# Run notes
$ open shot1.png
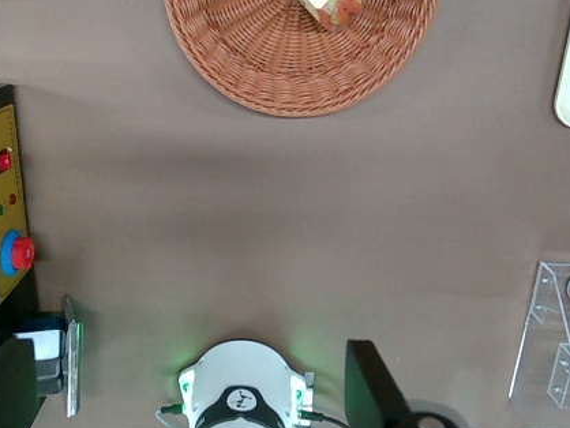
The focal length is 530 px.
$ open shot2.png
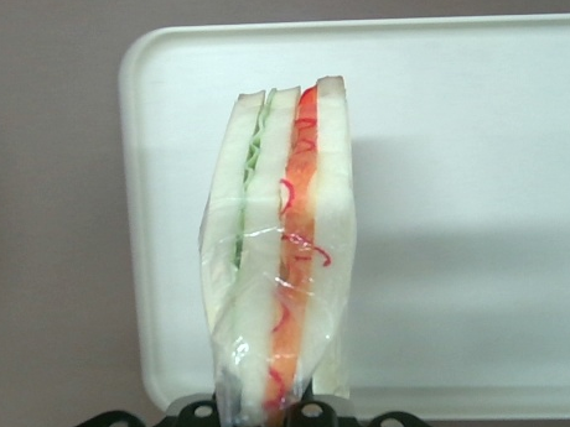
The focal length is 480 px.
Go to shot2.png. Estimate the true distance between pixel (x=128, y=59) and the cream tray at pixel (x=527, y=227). roughly 288 mm
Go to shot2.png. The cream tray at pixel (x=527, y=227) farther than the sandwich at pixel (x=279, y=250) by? roughly 170 mm
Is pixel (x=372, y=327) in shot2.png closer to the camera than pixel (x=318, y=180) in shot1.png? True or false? true
